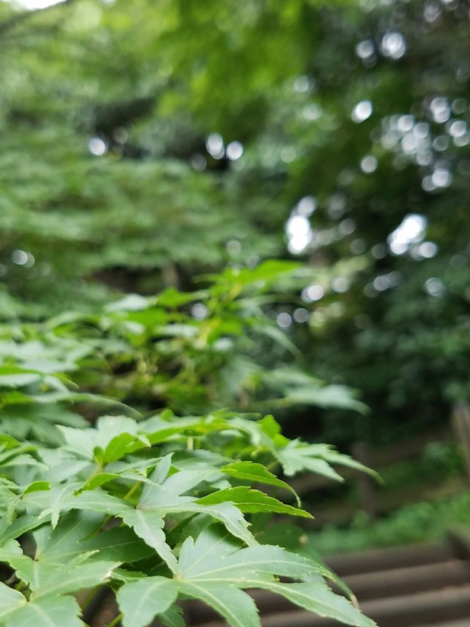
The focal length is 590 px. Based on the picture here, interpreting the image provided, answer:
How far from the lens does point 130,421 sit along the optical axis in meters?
1.05

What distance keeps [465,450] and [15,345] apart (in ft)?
16.5

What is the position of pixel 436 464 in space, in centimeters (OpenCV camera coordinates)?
(254, 191, 736)

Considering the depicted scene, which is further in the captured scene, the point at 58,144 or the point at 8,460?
the point at 58,144

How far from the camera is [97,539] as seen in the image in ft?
2.41

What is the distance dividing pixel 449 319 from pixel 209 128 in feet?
13.7

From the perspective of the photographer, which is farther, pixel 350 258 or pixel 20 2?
pixel 350 258

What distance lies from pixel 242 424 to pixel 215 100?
6068 millimetres

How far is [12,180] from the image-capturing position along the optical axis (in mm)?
3935

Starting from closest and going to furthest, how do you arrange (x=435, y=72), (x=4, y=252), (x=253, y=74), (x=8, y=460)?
1. (x=8, y=460)
2. (x=4, y=252)
3. (x=253, y=74)
4. (x=435, y=72)

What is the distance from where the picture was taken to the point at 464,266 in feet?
23.0

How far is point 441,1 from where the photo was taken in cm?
690

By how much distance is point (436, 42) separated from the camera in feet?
22.9

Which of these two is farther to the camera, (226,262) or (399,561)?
(226,262)

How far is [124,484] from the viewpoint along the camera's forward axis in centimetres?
92

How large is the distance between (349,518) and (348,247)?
405cm

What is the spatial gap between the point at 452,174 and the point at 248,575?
7.83 meters

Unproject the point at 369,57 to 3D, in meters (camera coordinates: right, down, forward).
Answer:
(1.67, -3.17, 7.64)

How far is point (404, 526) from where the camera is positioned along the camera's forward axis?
5.15 metres

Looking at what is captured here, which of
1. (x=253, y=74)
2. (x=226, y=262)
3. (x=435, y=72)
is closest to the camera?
(x=226, y=262)

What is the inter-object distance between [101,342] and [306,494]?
21.9 ft

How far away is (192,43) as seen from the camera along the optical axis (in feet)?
18.4

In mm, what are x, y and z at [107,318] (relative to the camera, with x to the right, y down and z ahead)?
(-357, 16, 1658)
